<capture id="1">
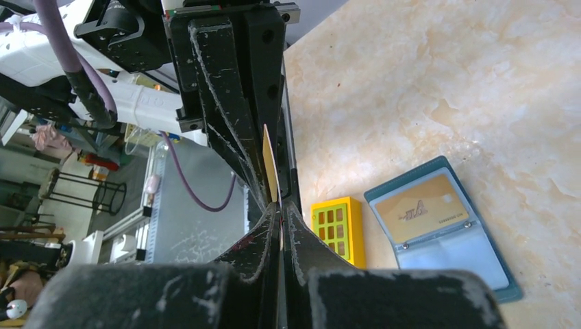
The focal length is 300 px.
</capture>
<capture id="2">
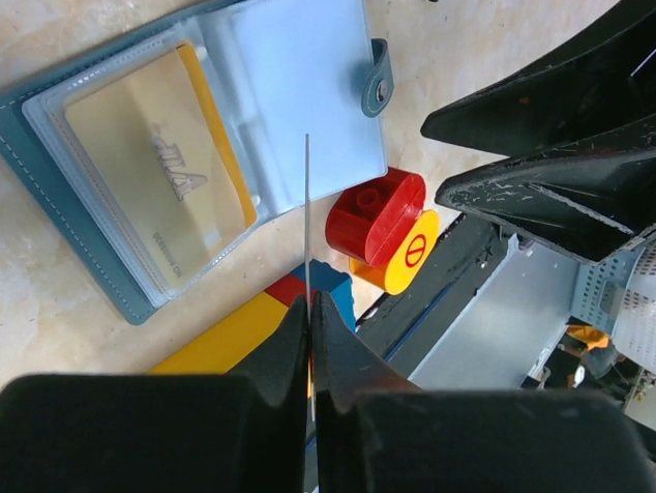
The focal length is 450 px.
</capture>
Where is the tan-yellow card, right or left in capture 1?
right
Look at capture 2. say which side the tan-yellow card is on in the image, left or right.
left
